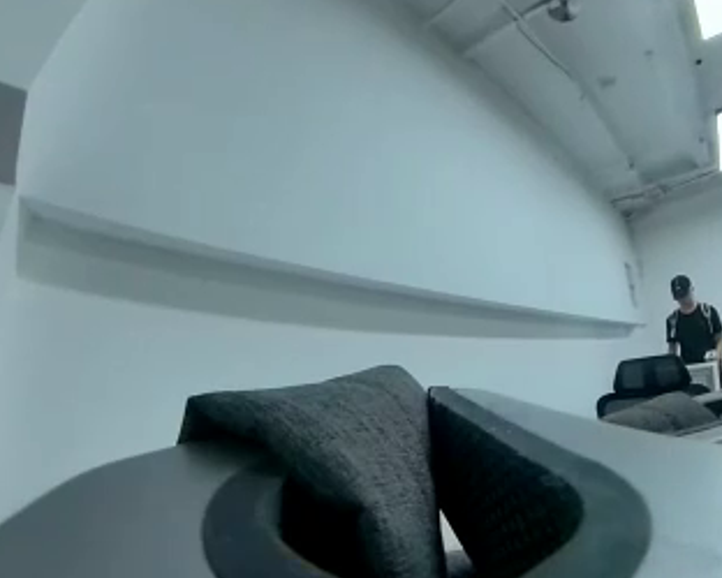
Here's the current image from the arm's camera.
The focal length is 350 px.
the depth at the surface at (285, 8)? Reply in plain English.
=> 3.7 feet or so.
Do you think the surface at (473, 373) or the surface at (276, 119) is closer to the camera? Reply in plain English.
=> The nearer one is the surface at (276, 119).
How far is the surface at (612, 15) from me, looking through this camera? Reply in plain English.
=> Estimated at 5.1 feet.
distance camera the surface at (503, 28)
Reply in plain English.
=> It's 5.6 feet away.
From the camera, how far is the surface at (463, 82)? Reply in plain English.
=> 6.3 feet.
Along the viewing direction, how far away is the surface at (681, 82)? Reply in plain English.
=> Close to 6.4 feet.
